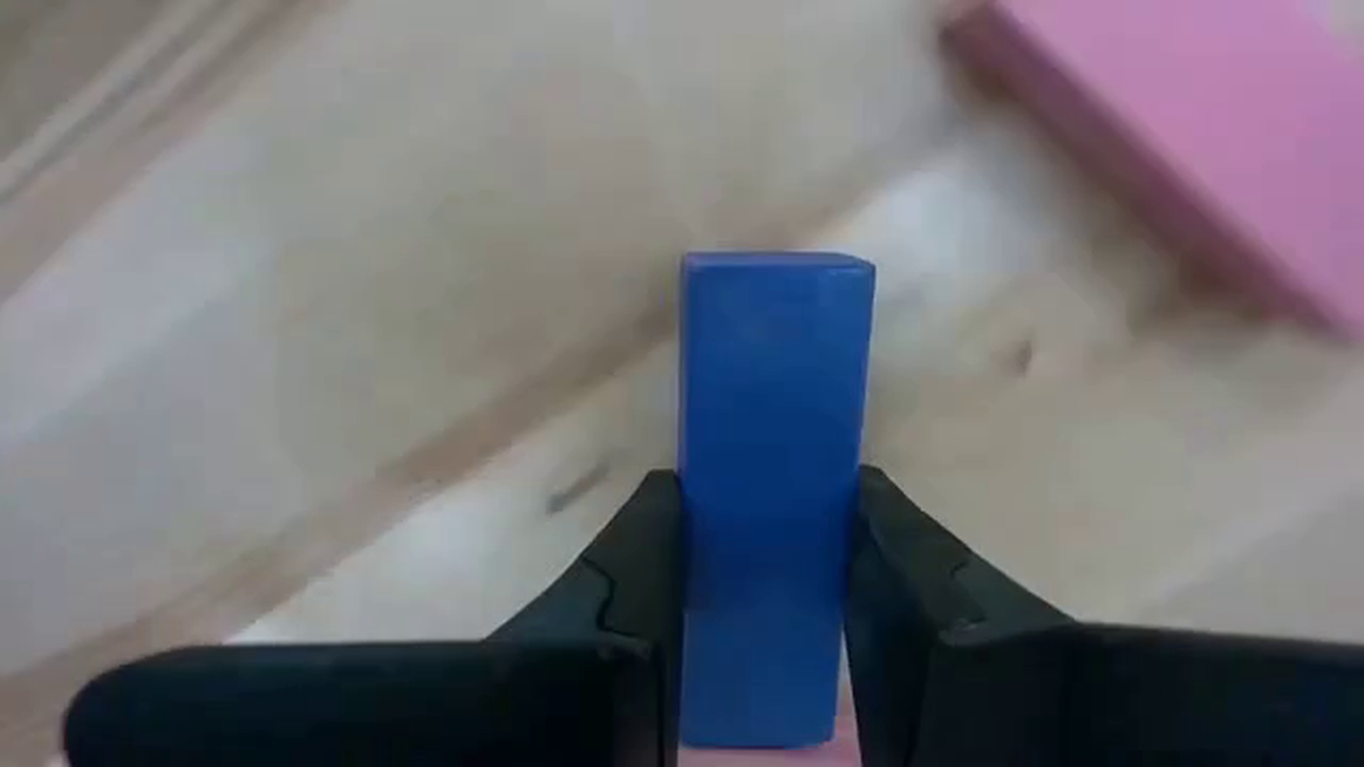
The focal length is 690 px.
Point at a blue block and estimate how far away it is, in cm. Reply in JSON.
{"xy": [774, 305], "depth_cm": 8.6}
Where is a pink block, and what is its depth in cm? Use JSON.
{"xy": [1200, 92], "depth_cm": 8.1}
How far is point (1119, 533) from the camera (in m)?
0.111
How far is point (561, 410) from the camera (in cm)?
10.2
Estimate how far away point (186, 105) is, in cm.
8.8
